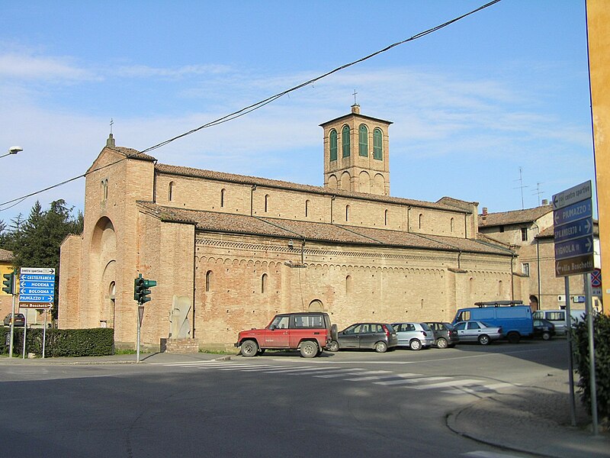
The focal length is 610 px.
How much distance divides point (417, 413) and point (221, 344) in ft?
65.8

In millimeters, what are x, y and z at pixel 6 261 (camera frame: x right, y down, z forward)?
(-29033, 3152, 59125)

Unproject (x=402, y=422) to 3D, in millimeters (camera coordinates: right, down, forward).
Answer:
(1767, 3485, 10961)

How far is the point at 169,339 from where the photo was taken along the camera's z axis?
28.1 m

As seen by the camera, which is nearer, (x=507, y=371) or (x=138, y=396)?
(x=138, y=396)

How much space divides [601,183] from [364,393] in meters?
7.13

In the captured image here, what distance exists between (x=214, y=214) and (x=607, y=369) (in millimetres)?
27292

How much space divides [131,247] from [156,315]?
4404 millimetres

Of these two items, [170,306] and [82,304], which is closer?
[170,306]

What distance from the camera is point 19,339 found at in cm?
2703

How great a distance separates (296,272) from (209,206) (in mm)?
6389

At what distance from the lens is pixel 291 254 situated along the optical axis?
113 ft

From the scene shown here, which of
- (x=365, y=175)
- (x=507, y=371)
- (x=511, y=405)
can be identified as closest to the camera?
(x=511, y=405)

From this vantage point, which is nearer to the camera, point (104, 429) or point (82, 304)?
point (104, 429)

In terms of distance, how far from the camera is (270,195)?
126 ft

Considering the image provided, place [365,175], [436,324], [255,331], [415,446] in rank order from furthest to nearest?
[365,175] > [436,324] > [255,331] > [415,446]

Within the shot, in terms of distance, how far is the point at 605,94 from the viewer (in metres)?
13.0

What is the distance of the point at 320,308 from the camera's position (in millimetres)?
35500

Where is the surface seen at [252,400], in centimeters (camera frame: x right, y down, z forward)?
(-112, 367, 1303)

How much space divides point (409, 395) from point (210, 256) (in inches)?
730

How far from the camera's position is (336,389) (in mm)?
15086

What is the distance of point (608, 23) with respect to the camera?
13.2 metres

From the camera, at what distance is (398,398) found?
1393cm
